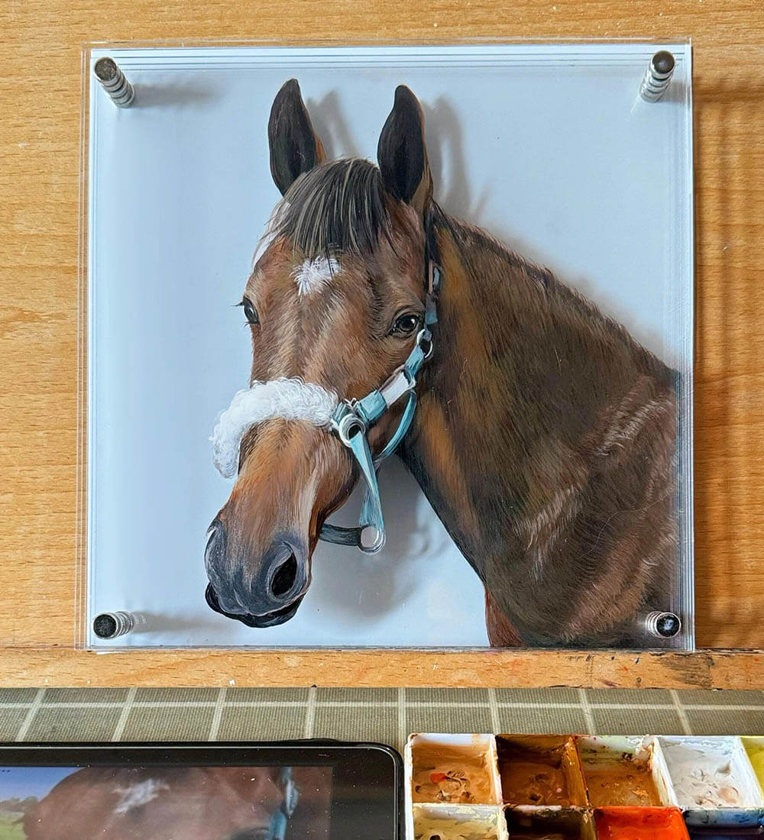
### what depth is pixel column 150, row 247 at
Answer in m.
0.373 metres.

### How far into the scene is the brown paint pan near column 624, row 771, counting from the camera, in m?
0.366 metres.

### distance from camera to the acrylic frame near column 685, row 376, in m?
0.373 metres.

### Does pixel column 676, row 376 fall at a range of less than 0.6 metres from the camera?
Yes.

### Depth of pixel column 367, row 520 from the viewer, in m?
0.368 metres.

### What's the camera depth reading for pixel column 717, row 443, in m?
0.377 metres.

